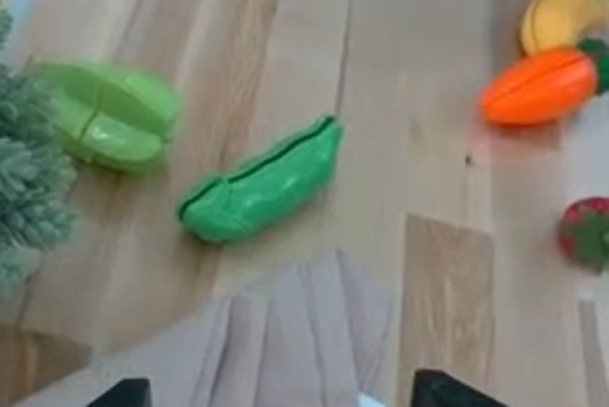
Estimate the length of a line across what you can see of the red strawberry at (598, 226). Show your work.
True size ≈ 3.5 cm
Edges: (587, 265), (607, 198)
Size in the image = √((607 - 587)² + (265 - 198)²) = 70 px
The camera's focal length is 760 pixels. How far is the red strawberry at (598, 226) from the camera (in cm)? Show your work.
Distance = focal length × true size / size in the image = 760 × 3.5 / 70 = 38.0 cm
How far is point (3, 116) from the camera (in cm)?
24.5
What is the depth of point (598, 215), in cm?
37.1
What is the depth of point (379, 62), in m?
0.449
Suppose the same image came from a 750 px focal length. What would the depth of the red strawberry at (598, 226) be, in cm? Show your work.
Distance = focal length × true size / size in the image = 750 × 3.5 / 70 = 37.5 cm
